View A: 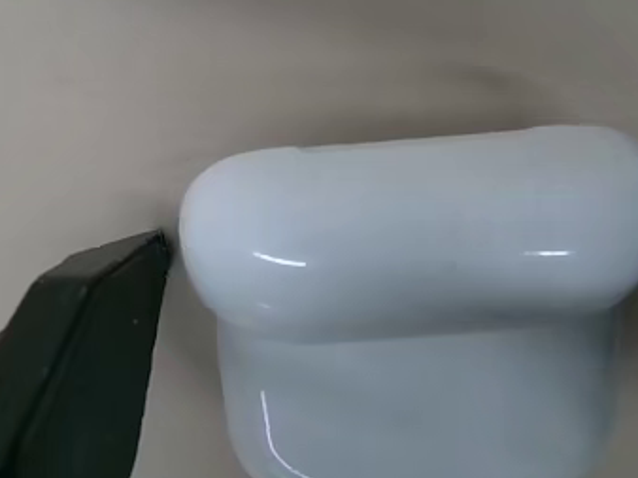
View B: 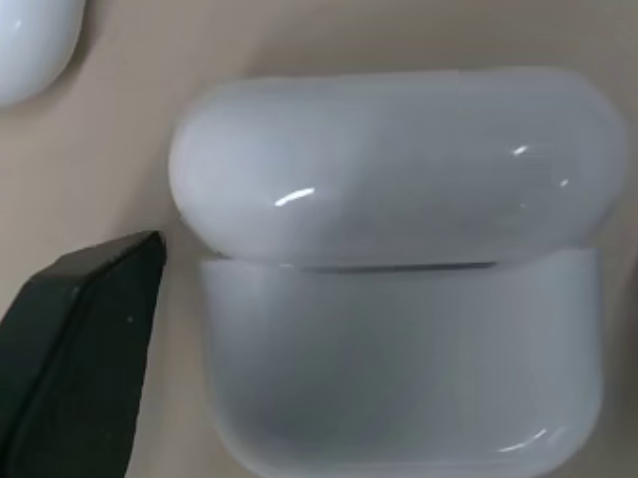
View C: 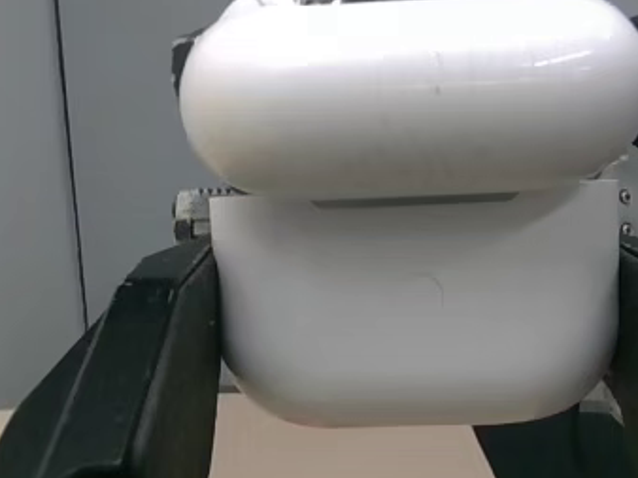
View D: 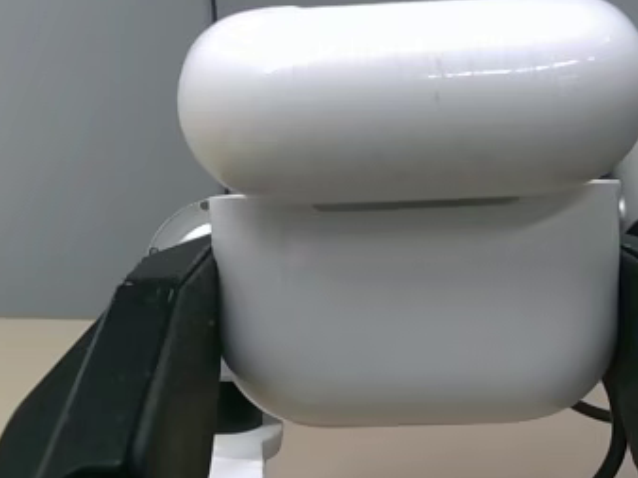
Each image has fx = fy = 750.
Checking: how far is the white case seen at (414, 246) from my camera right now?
9 centimetres

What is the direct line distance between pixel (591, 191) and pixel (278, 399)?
4 centimetres

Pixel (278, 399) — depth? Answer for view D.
9 centimetres

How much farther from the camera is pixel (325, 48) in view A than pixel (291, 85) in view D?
2 centimetres

